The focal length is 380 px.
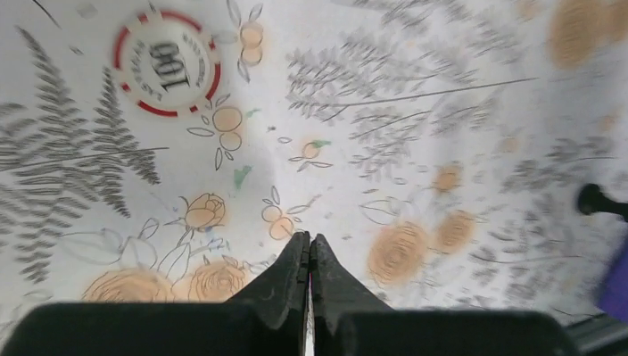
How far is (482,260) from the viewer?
0.26m

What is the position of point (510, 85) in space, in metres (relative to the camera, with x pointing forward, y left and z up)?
(0.225, -0.115, 0.054)

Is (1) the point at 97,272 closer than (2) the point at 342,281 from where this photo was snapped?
No

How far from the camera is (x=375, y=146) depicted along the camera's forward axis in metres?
0.20

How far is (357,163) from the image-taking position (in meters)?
0.20

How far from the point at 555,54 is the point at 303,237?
0.20 metres

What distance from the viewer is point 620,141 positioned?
27.8cm

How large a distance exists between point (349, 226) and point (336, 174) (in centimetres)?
3.1

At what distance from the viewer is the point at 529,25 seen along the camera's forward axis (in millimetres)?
218

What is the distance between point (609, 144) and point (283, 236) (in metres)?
0.25

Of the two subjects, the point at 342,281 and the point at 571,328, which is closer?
the point at 342,281

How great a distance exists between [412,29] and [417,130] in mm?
51

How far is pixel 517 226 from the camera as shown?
0.860 ft

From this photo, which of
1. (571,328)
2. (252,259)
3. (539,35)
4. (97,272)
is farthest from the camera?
(571,328)

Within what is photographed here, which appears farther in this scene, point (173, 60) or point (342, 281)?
point (173, 60)

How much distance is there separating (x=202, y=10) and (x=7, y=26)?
0.07m

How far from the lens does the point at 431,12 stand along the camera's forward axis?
0.19 m

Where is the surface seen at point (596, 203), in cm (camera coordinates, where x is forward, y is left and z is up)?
(27.2, -20.3, -1.9)

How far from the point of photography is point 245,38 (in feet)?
0.54

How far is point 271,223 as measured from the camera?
7.57 inches

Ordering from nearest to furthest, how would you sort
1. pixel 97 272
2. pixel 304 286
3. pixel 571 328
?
pixel 304 286 < pixel 97 272 < pixel 571 328

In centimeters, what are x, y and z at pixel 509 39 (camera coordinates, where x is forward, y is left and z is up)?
(21.6, -10.9, 7.7)

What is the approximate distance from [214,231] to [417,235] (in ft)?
0.40
